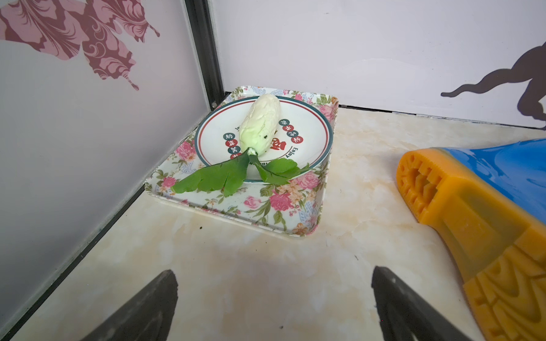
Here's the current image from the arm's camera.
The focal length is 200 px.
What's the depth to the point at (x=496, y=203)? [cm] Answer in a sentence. The point at (x=496, y=203) has a depth from the camera of 15.0 centimeters.
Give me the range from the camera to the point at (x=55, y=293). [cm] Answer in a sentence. The camera sees the point at (x=55, y=293) at a depth of 17.6 centimeters.
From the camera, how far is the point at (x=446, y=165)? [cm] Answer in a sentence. The picture puts the point at (x=446, y=165) at a depth of 19.1 centimeters.
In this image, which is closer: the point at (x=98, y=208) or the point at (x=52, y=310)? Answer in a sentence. Looking at the point at (x=98, y=208) and the point at (x=52, y=310), what sits nearer the lens is the point at (x=52, y=310).
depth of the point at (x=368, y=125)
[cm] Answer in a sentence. The distance between the lens and the point at (x=368, y=125) is 35.8 centimeters.
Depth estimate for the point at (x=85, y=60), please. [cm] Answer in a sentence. Relative to the camera, the point at (x=85, y=60) sits at a depth of 23.9 centimeters.
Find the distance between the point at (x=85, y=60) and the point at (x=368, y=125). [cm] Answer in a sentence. From the point at (x=85, y=60) to the point at (x=368, y=125) it is 40.9 centimeters.
